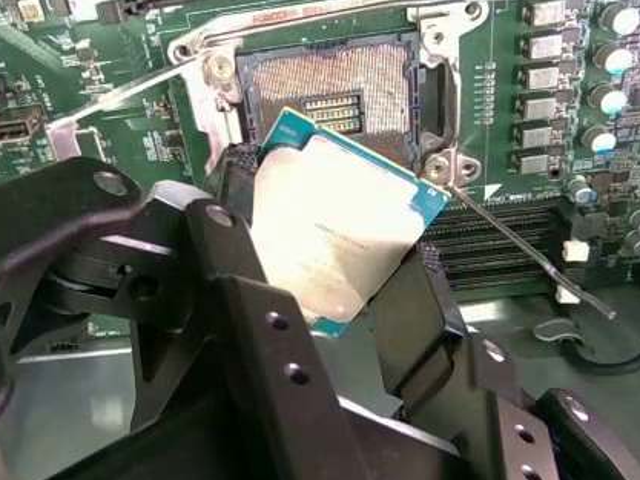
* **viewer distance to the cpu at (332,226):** 151 mm
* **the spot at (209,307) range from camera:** 92 mm
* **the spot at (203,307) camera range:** 94 mm
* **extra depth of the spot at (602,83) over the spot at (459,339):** 81 mm
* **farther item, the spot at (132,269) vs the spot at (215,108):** The spot at (215,108)
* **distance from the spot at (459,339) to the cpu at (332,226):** 42 mm
